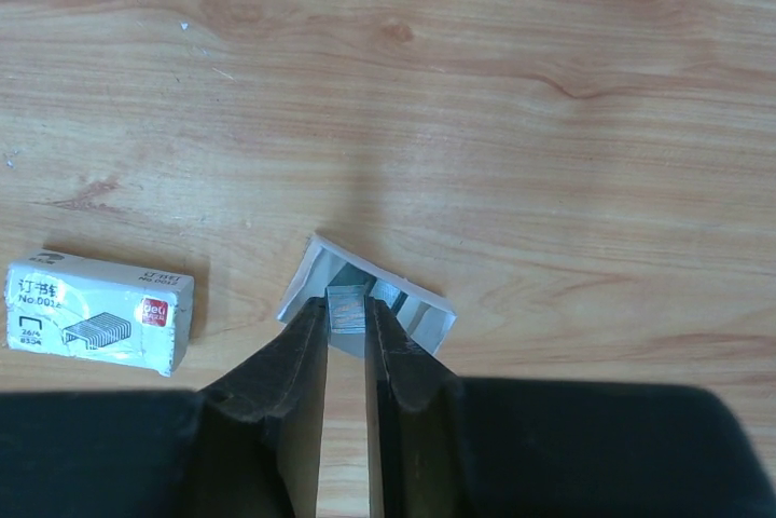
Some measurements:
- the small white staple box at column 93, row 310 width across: 3 centimeters.
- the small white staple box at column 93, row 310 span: 6 centimeters.
